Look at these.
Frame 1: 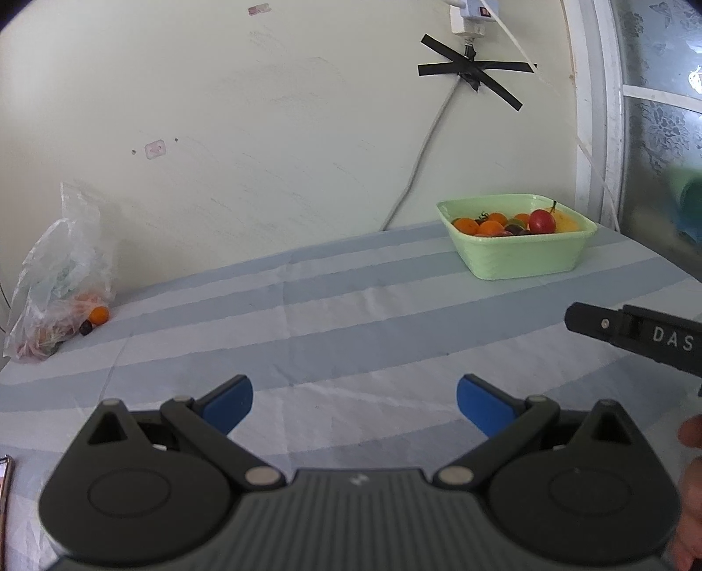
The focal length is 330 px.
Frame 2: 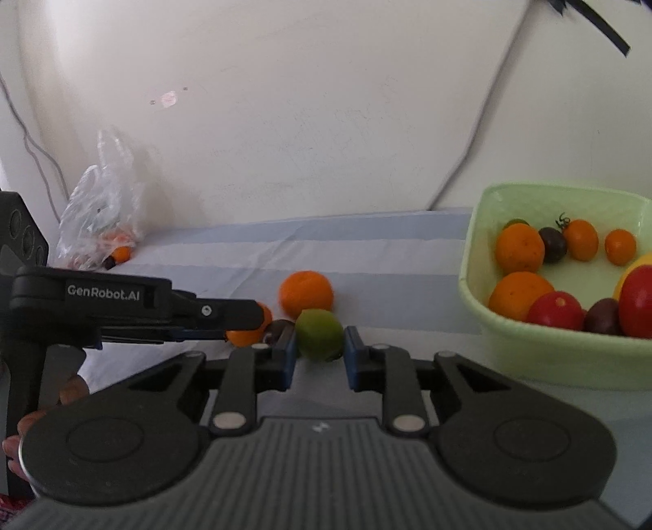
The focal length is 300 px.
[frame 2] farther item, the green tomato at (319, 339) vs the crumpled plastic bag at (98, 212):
the crumpled plastic bag
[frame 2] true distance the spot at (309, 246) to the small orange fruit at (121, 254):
343 millimeters
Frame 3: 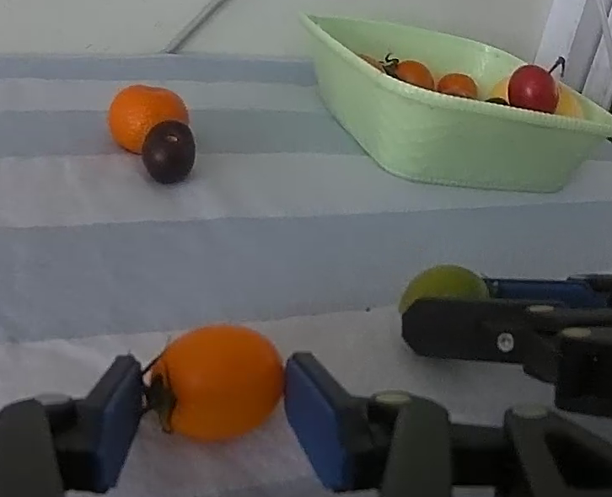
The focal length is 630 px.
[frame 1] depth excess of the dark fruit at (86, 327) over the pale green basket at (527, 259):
64 millimeters
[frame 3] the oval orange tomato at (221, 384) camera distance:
146 millimeters
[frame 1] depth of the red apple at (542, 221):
277 millimeters
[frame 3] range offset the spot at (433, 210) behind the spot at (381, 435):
203 millimeters
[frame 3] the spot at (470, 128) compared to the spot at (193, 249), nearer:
the spot at (193, 249)
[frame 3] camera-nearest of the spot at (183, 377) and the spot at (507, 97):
the spot at (183, 377)
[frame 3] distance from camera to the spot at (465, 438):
97 millimeters
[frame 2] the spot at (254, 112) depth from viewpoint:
333 millimeters
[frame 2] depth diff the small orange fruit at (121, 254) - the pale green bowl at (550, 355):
339 millimeters
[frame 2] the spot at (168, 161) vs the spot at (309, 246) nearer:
the spot at (309, 246)
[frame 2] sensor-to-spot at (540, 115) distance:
220 millimeters
